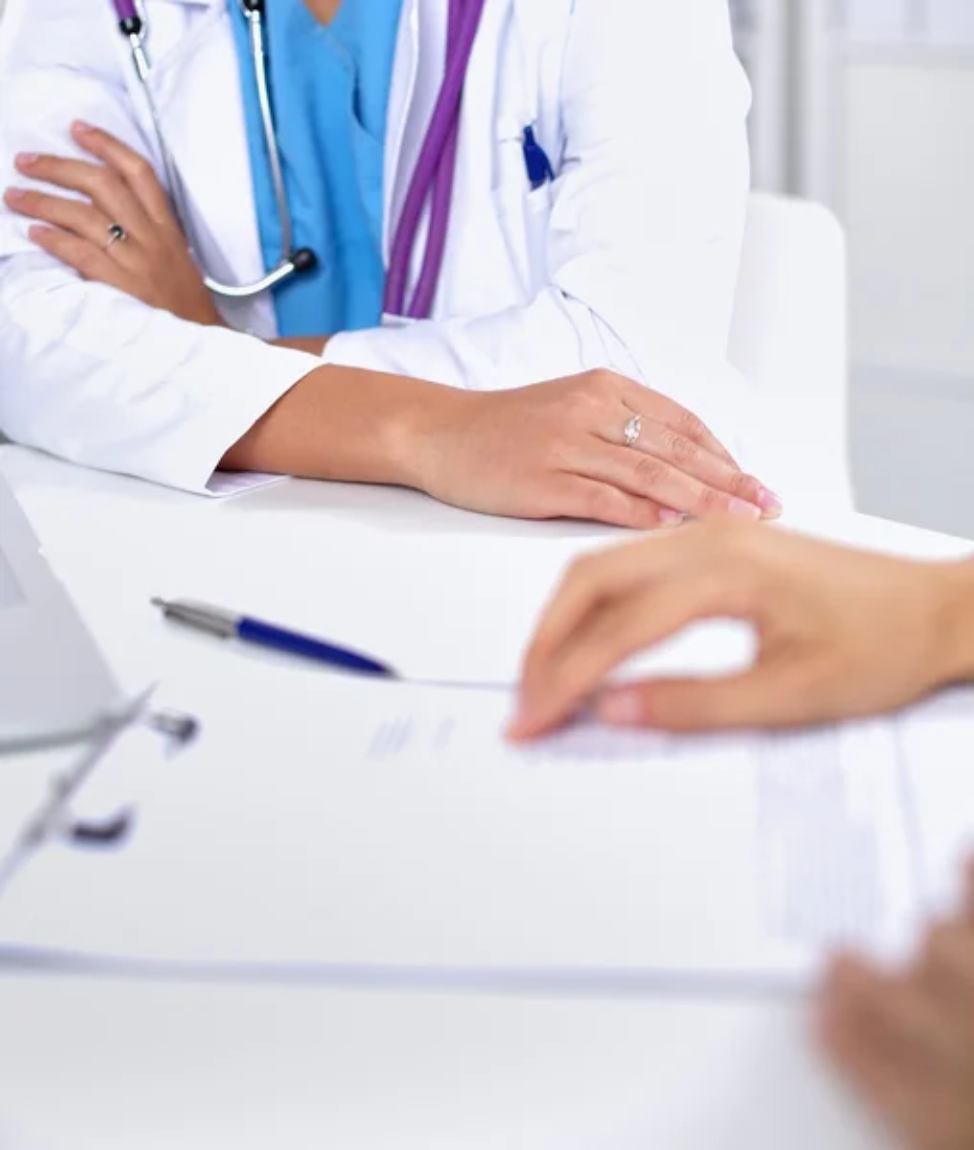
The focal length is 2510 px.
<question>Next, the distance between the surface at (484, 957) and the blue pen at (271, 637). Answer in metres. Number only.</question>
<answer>0.28</answer>
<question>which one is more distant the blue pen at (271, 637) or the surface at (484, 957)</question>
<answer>blue pen at (271, 637)</answer>
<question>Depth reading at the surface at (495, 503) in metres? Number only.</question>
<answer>1.42</answer>
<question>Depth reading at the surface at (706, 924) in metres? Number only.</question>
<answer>0.99</answer>
